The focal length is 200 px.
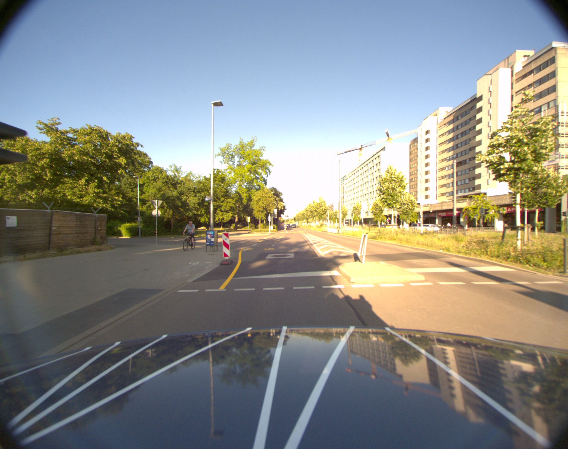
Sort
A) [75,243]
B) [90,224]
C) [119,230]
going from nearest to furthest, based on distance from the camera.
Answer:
[75,243] → [90,224] → [119,230]

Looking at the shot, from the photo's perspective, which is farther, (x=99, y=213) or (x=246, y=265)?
(x=99, y=213)

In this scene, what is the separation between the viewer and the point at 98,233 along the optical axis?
39.3 feet

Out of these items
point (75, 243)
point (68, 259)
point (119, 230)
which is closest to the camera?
point (68, 259)

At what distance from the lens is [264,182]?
49.3 metres

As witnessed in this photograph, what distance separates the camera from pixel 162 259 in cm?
980

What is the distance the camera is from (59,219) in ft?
32.2

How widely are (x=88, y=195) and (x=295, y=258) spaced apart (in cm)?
1283

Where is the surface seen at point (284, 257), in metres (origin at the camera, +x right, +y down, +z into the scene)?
(-0.01, 1.55, 9.98)

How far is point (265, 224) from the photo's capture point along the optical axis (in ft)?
148

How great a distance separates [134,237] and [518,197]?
44.6 meters

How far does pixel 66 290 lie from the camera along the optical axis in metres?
5.18

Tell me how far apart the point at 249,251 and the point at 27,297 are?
8968mm

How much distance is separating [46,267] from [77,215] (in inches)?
164

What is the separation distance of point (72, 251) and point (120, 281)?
24.3ft

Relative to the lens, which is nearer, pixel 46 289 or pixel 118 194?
pixel 46 289

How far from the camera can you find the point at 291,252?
11.9m

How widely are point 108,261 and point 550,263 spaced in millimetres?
16125

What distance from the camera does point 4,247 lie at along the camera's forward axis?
8054mm

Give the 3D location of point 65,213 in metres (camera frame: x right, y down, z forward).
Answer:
(-12.54, -0.74, 11.40)

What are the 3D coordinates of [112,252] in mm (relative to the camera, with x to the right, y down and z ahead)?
(-10460, 1542, 12086)

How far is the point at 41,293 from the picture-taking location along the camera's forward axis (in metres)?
5.02

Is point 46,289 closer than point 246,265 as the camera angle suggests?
Yes
